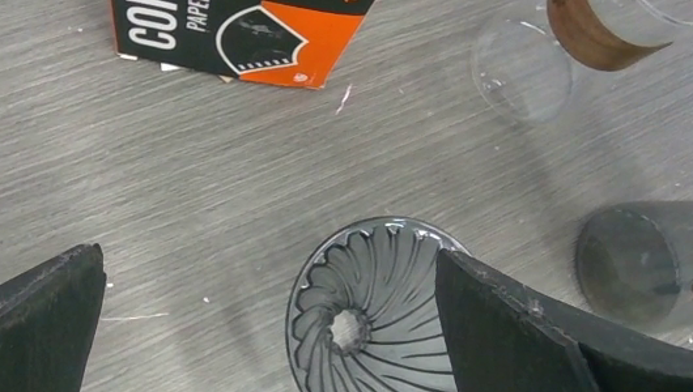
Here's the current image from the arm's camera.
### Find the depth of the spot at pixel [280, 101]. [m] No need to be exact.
About 0.37 m from the camera.

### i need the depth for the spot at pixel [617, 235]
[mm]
I'd say 417 mm.

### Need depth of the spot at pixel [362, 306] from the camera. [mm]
I'd estimate 336 mm.

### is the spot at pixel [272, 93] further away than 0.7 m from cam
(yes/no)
No.

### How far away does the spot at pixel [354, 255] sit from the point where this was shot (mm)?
289 mm or so.

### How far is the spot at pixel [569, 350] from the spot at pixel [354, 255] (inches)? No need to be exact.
It comes to 8 in.

